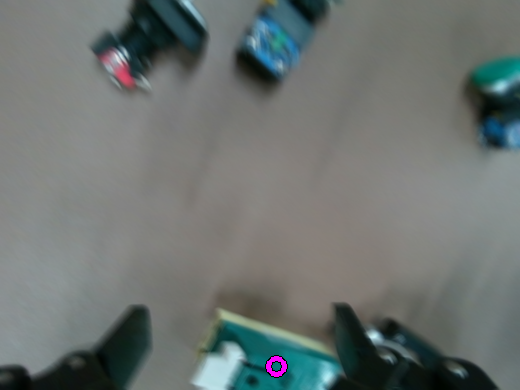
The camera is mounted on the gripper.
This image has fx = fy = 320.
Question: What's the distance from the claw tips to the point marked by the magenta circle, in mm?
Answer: Approx. 99 millimeters.

